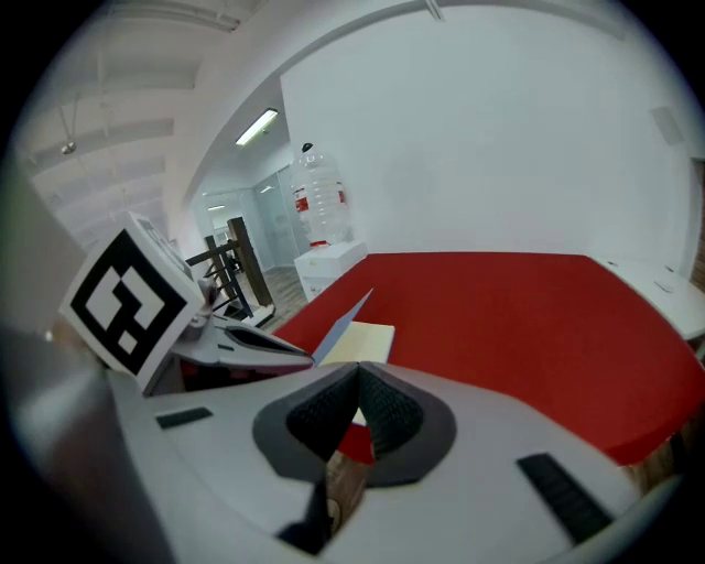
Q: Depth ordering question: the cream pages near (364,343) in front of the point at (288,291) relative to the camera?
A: Yes
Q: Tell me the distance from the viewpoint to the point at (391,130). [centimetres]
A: 60.6 cm
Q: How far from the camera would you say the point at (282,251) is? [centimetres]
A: 431.1 cm
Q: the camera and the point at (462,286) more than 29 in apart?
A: No
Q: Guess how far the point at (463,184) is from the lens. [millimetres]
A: 586 mm
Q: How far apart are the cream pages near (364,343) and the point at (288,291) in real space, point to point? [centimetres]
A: 275.2 cm
